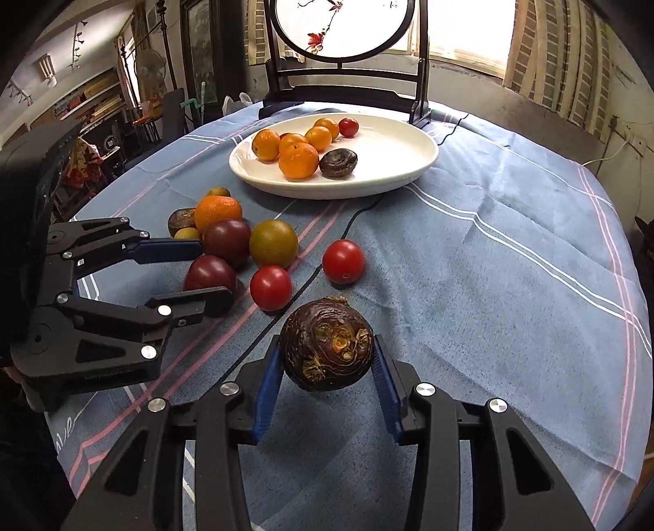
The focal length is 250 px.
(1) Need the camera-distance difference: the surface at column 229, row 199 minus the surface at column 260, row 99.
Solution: approximately -1.099 metres
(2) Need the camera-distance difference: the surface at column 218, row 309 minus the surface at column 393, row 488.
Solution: approximately 0.056 metres
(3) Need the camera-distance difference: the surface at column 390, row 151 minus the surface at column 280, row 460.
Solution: approximately 0.193 metres
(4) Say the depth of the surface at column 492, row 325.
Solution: approximately 0.147 metres
